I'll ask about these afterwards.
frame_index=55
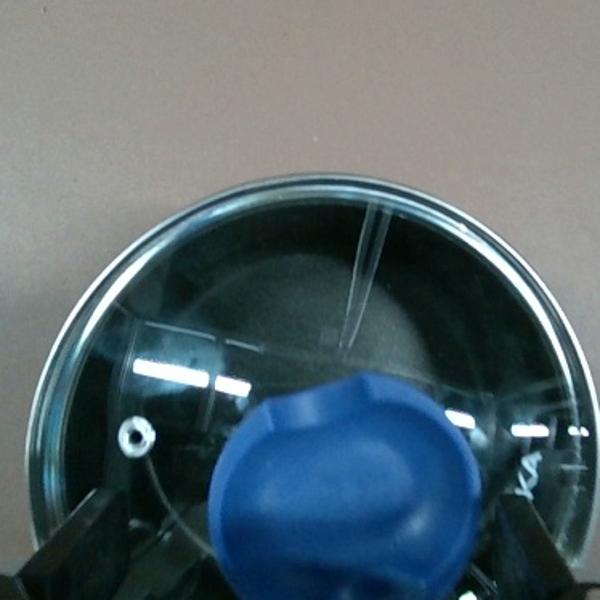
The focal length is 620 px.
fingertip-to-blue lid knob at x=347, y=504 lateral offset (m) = right: 0.009
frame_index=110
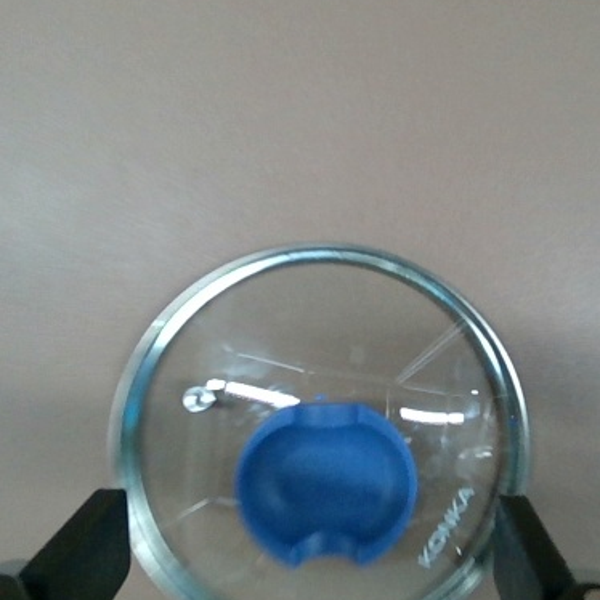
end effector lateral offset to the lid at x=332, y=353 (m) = right: 0.002
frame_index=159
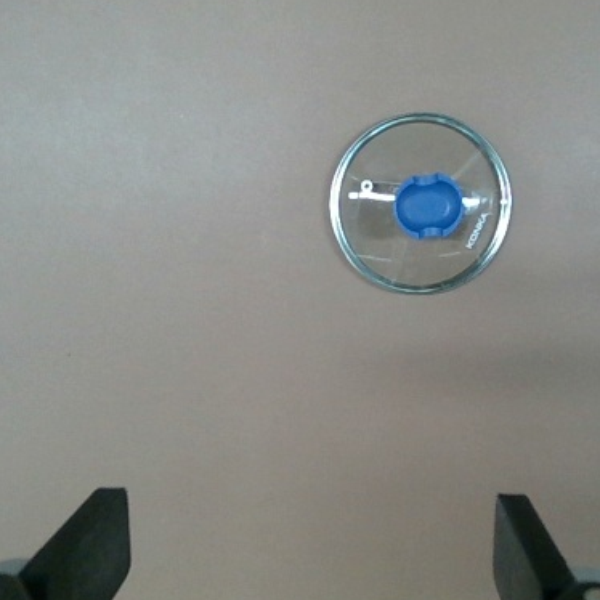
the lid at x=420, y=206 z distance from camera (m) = 0.552
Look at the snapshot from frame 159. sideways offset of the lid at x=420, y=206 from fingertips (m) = right: 0.071
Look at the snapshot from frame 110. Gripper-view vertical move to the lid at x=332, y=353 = up
